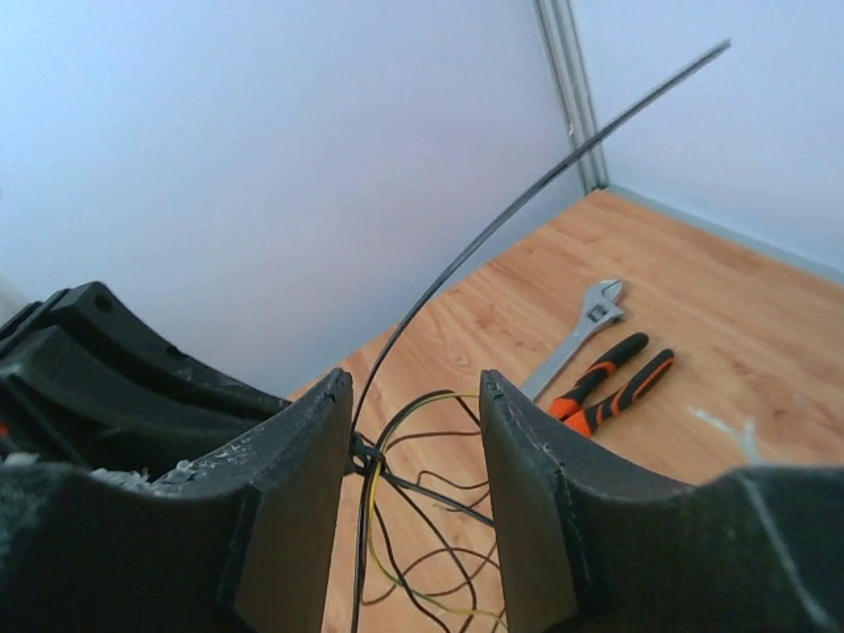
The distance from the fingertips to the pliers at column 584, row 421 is 39 centimeters.
